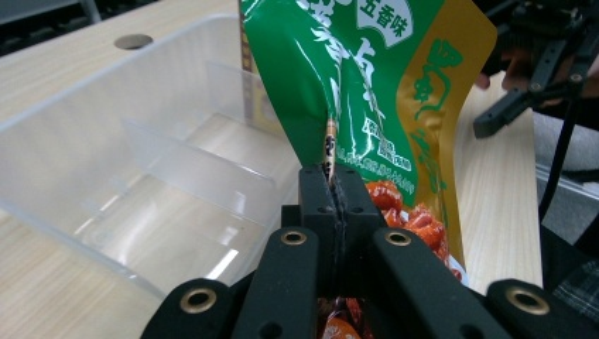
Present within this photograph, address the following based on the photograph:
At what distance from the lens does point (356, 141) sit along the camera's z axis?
0.425 ft

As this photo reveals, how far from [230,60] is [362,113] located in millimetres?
218

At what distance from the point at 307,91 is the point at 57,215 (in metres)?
0.20

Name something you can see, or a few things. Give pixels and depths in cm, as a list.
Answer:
- snack bag (368, 76): 14.1 cm

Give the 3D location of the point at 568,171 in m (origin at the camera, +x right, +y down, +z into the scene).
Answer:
(1.112, 0.011, 1.246)

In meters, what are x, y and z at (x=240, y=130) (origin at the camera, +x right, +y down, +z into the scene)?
(-0.058, -0.039, 0.311)

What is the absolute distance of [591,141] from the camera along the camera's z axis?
1.42 metres

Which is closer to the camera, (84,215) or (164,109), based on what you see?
(84,215)

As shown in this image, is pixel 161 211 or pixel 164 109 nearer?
pixel 161 211

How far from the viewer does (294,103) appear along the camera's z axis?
0.396 feet

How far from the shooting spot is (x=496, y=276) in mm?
227

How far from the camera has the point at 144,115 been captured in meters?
0.24

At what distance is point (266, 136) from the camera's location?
1.010 ft

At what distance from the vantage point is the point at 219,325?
1.96 inches

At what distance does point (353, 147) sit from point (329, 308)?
67 mm

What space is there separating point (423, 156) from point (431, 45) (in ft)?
0.17

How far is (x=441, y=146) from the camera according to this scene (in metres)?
0.15

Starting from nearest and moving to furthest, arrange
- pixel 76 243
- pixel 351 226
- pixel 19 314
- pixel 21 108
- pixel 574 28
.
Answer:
pixel 351 226 < pixel 76 243 < pixel 19 314 < pixel 574 28 < pixel 21 108
